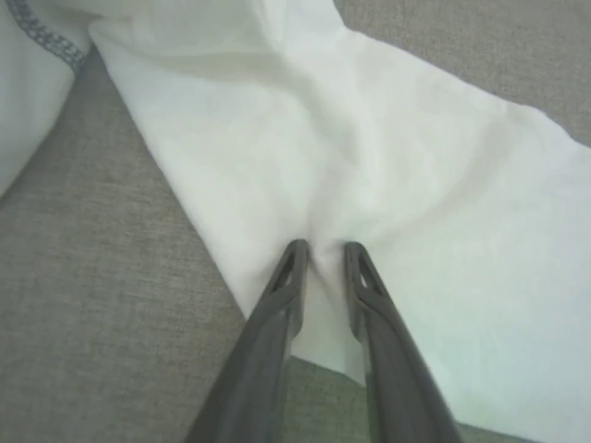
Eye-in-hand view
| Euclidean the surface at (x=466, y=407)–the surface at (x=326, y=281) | 0.068 m |
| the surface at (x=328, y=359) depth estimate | 0.100 m |
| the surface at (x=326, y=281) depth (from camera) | 0.101 m |
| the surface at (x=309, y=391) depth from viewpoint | 0.098 m |
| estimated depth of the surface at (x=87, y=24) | 0.107 m |
